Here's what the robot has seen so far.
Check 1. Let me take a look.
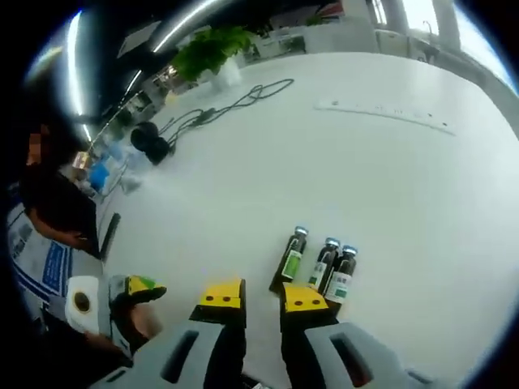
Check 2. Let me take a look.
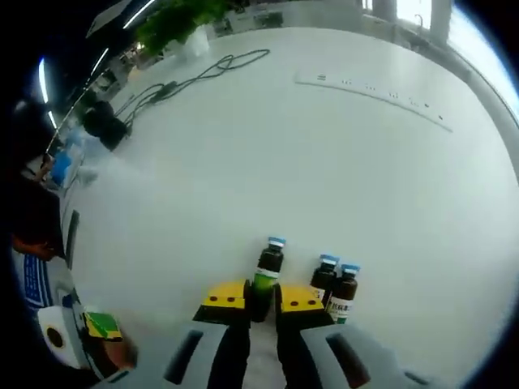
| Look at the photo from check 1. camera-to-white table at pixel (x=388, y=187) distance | 16 cm |
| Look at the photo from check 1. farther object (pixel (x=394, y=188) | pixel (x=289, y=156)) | Pixel (x=289, y=156) |
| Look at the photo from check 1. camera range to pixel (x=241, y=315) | 7 cm |
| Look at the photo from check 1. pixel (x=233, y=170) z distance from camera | 27 cm |
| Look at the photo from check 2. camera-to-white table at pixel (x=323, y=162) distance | 16 cm |
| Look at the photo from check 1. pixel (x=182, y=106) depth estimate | 75 cm |
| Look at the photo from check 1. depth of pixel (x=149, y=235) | 27 cm |
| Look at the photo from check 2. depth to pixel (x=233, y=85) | 25 cm |
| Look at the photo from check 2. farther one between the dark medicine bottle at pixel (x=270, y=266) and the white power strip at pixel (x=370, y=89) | The white power strip |
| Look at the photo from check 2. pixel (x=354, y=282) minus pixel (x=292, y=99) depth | -11 cm |
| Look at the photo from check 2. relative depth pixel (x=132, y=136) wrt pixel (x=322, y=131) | 10 cm |
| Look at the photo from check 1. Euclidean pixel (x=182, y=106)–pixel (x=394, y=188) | 98 cm |
